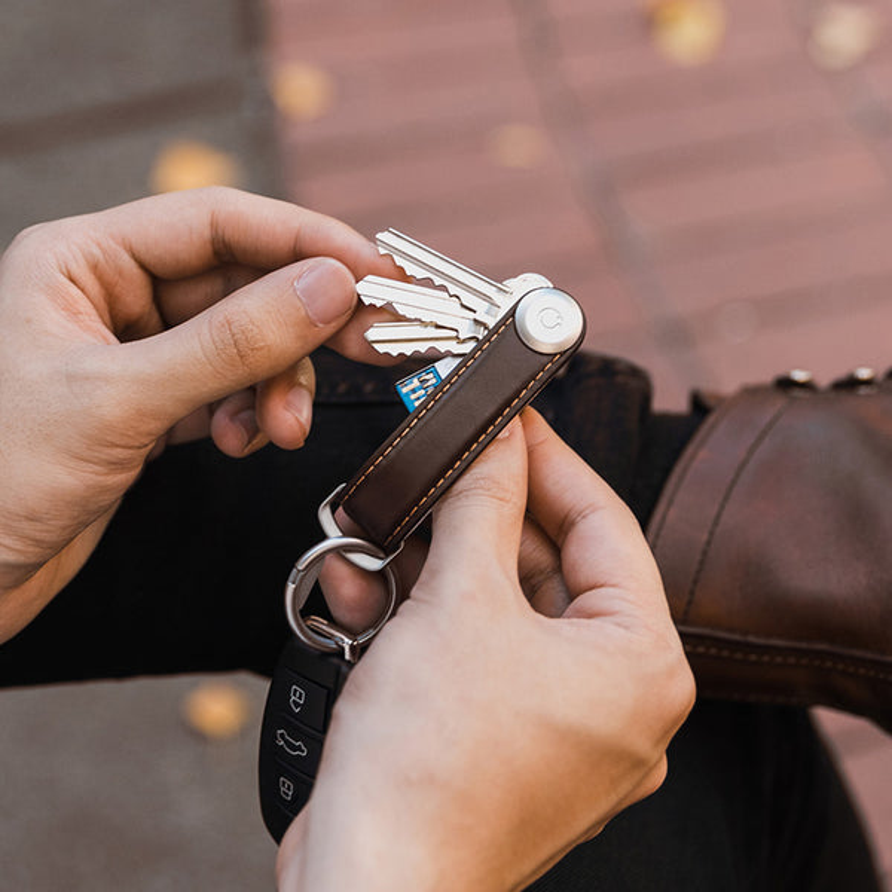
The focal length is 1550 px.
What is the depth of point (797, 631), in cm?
50.0
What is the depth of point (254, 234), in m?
0.50
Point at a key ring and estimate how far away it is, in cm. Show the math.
Location: (324, 628)
Edges: (327, 653), (339, 537)
Apparent span = sqrt((339 - 327)^2 + (653 - 537)^2) = 117 px
Actual span ≈ 3.5 cm
Distance = focal length * actual span / apparent span = 1550 * 3.5 / 117 = 46.4 cm
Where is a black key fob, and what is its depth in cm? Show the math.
Location: (296, 730)
Edges: (272, 836), (312, 650)
Apparent span = sqrt((312 - 272)^2 + (836 - 650)^2) = 190 px
Actual span ≈ 5.6 cm
Distance = focal length * actual span / apparent span = 1550 * 5.6 / 190 = 45.7 cm
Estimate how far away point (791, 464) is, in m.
0.52
